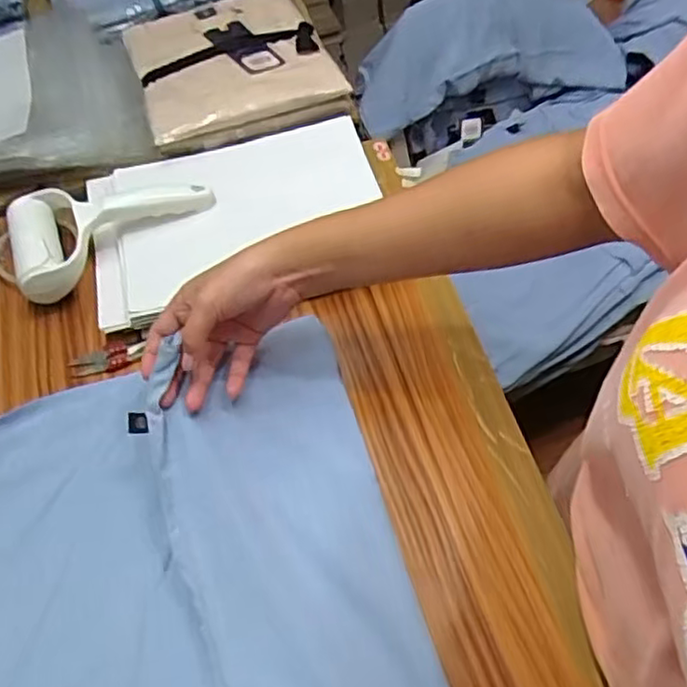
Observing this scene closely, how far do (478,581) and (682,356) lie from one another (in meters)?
0.296

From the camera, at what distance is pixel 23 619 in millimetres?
482

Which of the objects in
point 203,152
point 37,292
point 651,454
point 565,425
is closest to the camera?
point 651,454

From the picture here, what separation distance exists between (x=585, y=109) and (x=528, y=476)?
35.49 inches

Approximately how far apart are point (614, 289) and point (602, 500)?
70.4 cm

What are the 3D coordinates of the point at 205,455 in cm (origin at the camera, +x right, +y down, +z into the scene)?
(-10.3, 8.5, 49.9)

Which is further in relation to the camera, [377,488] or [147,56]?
[147,56]

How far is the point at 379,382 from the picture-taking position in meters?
0.578

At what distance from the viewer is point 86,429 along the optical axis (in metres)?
0.562

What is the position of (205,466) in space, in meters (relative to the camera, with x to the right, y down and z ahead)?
(-0.103, 0.093, 0.495)

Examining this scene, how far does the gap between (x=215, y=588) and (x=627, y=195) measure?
0.368 metres

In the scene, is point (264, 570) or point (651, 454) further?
point (264, 570)

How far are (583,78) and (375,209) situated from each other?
0.916m

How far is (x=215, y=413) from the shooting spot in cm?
51.9

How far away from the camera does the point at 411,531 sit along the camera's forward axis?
48.7cm

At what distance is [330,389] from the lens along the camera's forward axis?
56.4 cm

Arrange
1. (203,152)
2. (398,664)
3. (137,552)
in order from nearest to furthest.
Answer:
(398,664), (137,552), (203,152)

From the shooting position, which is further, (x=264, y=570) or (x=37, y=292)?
(x=37, y=292)

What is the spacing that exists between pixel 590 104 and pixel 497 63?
0.625 feet

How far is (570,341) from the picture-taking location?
1041mm

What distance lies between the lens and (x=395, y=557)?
0.488 m

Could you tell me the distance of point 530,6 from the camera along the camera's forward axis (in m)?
1.140

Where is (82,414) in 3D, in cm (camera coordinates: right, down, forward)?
(-22.2, 6.2, 57.2)
